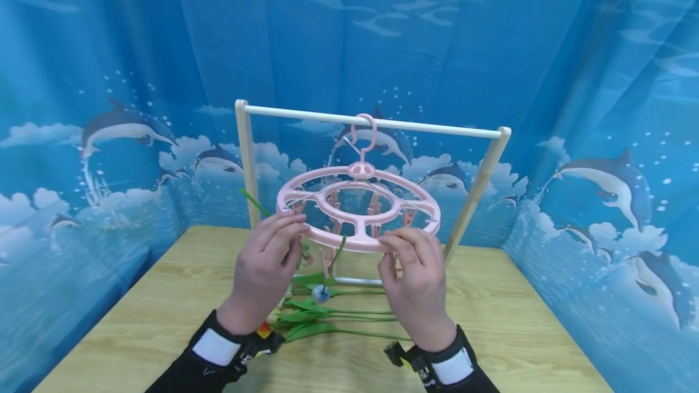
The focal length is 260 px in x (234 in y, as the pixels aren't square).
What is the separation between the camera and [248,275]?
321 mm

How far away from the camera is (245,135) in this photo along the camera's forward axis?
1.416 ft

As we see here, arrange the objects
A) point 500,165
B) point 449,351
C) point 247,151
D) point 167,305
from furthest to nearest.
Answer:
point 500,165 > point 167,305 > point 247,151 > point 449,351

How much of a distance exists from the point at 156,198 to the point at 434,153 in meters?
0.69

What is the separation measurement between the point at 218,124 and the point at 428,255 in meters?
0.54

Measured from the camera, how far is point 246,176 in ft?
1.55

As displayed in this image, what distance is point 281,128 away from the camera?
0.60 meters

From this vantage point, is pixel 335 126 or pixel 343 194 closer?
pixel 335 126

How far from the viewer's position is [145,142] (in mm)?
563

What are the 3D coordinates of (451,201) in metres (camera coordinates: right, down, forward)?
(0.282, 0.016, 0.727)

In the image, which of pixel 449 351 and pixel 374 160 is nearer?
pixel 449 351

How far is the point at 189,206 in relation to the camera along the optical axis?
0.75m

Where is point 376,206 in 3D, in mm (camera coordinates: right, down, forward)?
(57, 24, 580)

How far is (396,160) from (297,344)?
494 mm

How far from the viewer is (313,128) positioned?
0.60 meters

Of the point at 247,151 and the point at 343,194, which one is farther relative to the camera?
the point at 343,194

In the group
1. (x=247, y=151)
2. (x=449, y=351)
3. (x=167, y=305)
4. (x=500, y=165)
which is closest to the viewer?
(x=449, y=351)

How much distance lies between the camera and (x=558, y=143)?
603mm

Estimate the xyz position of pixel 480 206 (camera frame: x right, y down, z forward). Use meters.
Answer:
(0.367, 0.031, 0.731)

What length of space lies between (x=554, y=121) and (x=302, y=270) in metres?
0.67

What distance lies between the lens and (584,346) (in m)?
0.59

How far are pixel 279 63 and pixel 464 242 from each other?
739 millimetres

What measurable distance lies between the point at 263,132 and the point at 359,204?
32.1 centimetres
